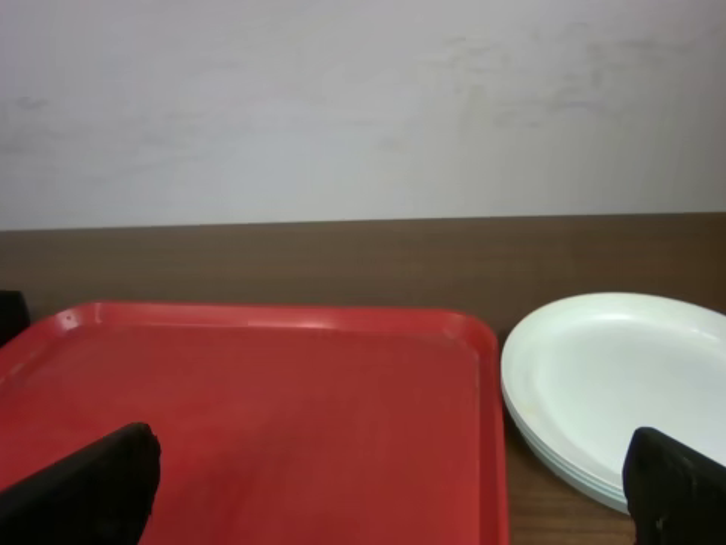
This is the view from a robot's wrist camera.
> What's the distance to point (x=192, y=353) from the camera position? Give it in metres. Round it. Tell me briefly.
Estimated at 0.42 meters.
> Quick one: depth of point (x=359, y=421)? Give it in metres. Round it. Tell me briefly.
0.33 meters.
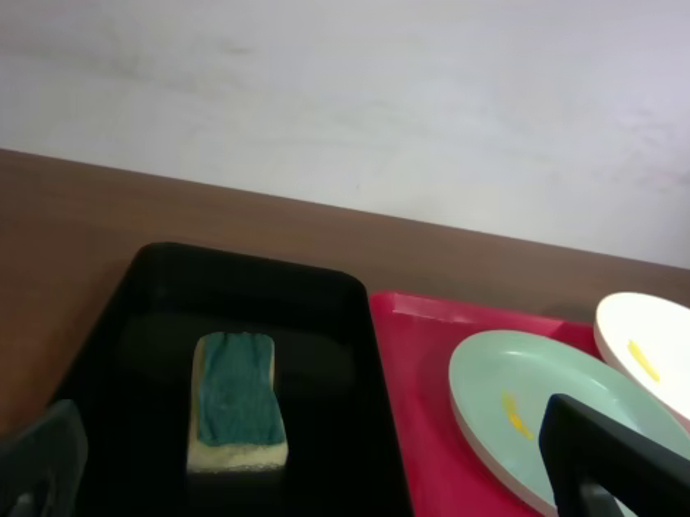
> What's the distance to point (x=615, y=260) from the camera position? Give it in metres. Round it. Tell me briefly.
Estimated at 0.73 meters.
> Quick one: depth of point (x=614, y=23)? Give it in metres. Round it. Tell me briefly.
0.57 meters.
